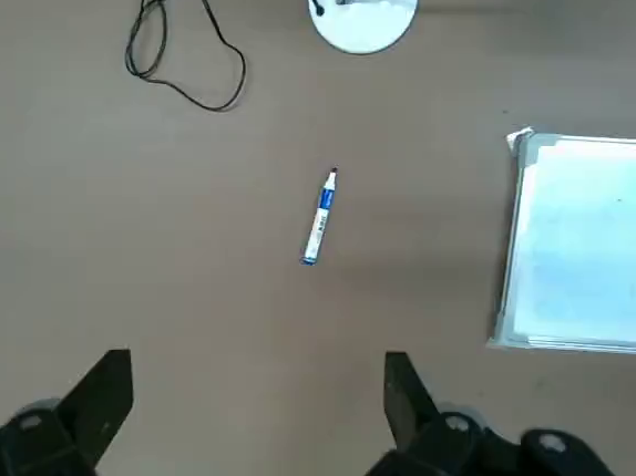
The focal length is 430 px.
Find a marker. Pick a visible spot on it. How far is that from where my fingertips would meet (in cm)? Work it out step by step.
Where the fingertips would meet: at (260, 358), depth ~ 15.6 cm
Marker: at (320, 220), depth ~ 58.7 cm
Ahead = object depth - fingertip depth = 58.7 - 15.6 = 43.1 cm
Right of the fingertips ~ 5.9 cm
Down from the fingertips ~ -4.8 cm
Straight-line distance = sqrt(ahead**2 + right**2 + down**2) = sqrt(43.1**2 + 5.9**2 + (-4.8)**2) = 43.8 cm
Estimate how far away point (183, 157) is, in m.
0.59
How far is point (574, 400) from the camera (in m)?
0.62
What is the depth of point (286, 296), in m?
0.61
